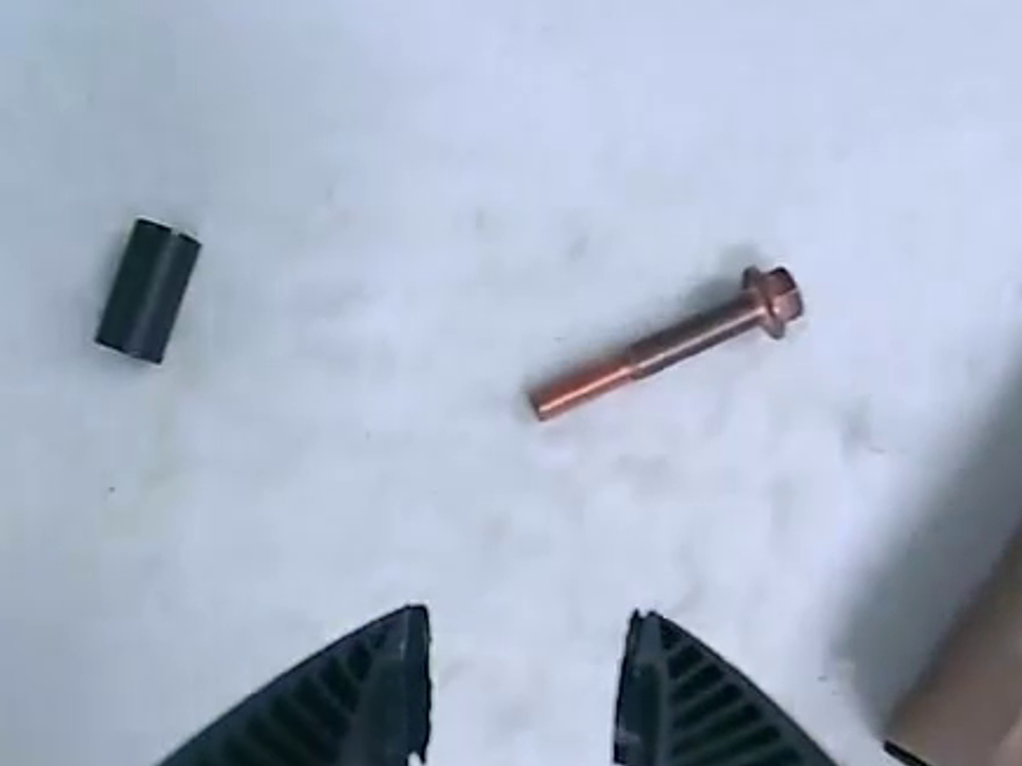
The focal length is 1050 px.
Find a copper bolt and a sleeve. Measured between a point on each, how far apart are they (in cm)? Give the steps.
Copper bolt: at (664, 343), depth ≈ 26.5 cm
Sleeve: at (151, 289), depth ≈ 26.3 cm
Difference across the image ≈ 12.8 cm
Depth difference = 26.5 - 26.3 = 0.2 cm
Straight-line distance = sqrt(difference across the image^2 + depth difference^2) = sqrt(12.8^2 + 0.2^2) = 12.8 cm
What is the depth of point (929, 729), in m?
0.256
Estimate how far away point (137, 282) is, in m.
0.262
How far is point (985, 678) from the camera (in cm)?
24.9
